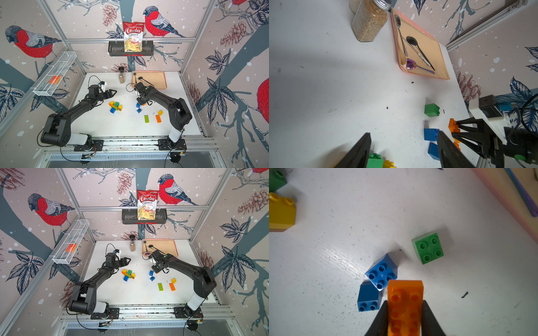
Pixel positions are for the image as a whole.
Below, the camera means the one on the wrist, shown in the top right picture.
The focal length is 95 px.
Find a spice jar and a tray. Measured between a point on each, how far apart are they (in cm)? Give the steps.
Spice jar: pixel (369, 24), depth ≈ 20.9 cm
Tray: pixel (433, 49), depth ≈ 54.1 cm
Difference in the image plane ≈ 25.5 cm
Depth difference = 54.1 − 20.9 = 33.2 cm
Straight-line distance = √(difference in the image plane² + depth difference²) = √(25.5² + 33.2²) = 41.9 cm
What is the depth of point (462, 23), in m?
0.630
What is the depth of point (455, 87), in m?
0.621
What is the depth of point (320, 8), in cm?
21.1
